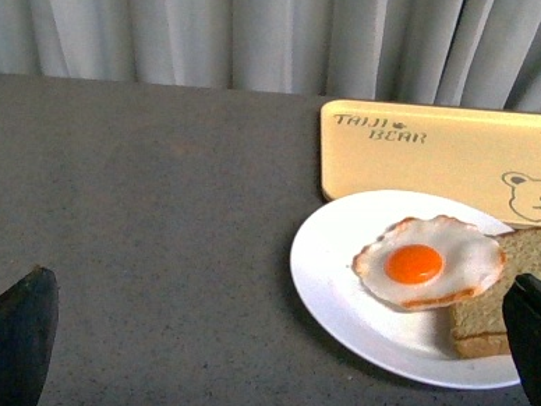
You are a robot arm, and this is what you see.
Could you estimate how far the plate at (338, 288) is from the camera? A rough figure will do.
Answer: about 437 millimeters
distance from the plate at (338, 288) to the surface at (232, 391)? A rough figure will do.
Answer: about 121 millimeters
Out of the surface at (300, 289) and the surface at (303, 36), which is closer in?
Answer: the surface at (300, 289)
Estimate the camera's range to the surface at (188, 274). A rough figure will do.
Answer: about 449 millimeters
Compare the surface at (398, 172) with the surface at (232, 391): which one is closer to the camera?
Answer: the surface at (232, 391)
What is the distance between the camera and the surface at (498, 371)? A rough figure will do.
Answer: about 362 millimeters
Give the depth of the surface at (396, 396) relative to the camera. A rough figure will do.
Answer: about 368 millimeters
